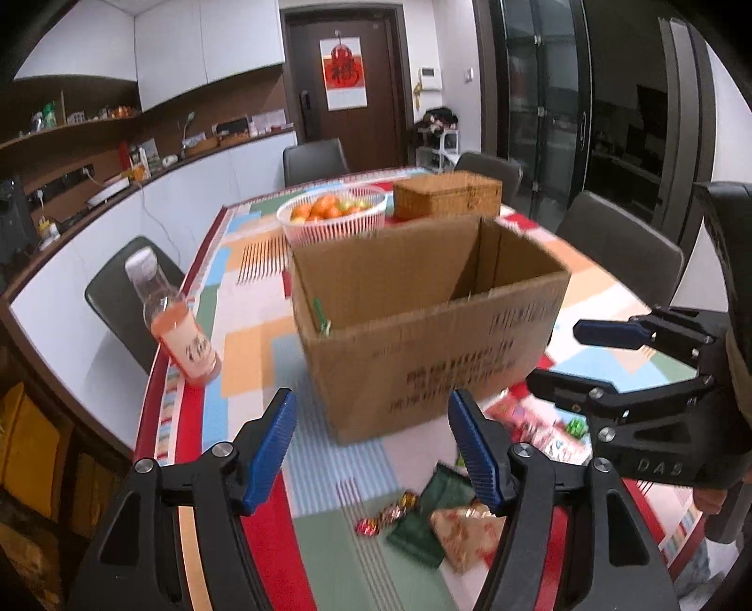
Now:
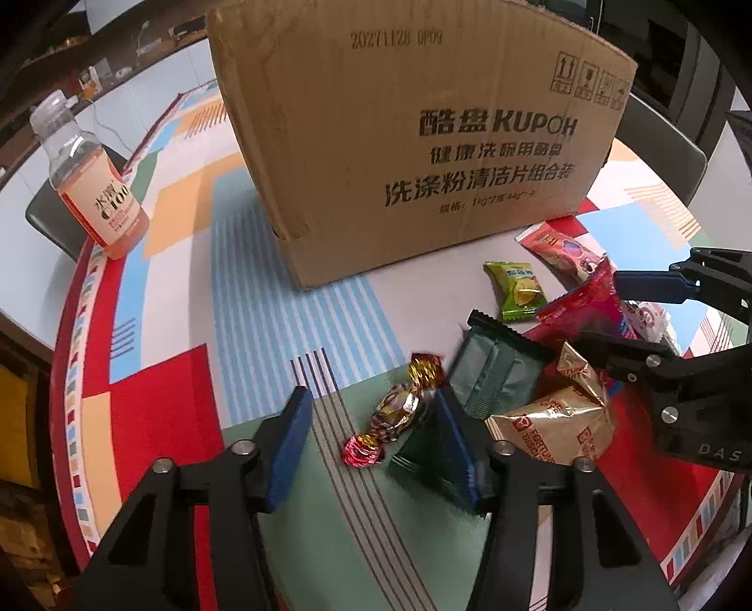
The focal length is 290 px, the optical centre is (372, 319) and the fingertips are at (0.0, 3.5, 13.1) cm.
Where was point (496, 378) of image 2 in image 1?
[447, 498]
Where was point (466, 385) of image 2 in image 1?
[430, 503]
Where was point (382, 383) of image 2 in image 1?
[385, 500]
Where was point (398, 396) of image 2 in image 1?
[393, 508]
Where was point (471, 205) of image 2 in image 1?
[441, 400]
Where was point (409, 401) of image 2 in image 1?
[397, 508]
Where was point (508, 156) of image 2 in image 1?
[463, 374]
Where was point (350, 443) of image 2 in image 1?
[364, 522]
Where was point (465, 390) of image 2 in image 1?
[429, 505]
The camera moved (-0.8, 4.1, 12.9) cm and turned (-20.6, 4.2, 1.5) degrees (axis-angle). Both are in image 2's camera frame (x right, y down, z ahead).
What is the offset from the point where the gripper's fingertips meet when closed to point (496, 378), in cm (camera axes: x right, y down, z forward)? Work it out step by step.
Match in image 1: (447, 498)
Lens distortion: too large to triangulate
Depth by eye ≈ 13.0 cm
Right of the camera ≈ 6.0 cm
Down from the camera ≈ 2.8 cm
From the fingertips = (right, down, depth) - fingertips = (6.0, 2.8, 13.0) - (0.0, 3.5, 13.1) = (6.0, -0.7, -0.1) cm
Between the fingers? no
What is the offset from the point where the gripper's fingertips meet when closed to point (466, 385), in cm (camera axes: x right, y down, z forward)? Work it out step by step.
Match in image 1: (430, 503)
Lens distortion: too large to triangulate
Depth by eye ≈ 13.0 cm
Right of the camera ≈ 4.5 cm
Down from the camera ≈ 3.1 cm
From the fingertips = (right, down, depth) - fingertips = (4.5, 3.1, 13.0) - (0.0, 3.5, 13.1) = (4.5, -0.4, -0.1) cm
Between the fingers? maybe
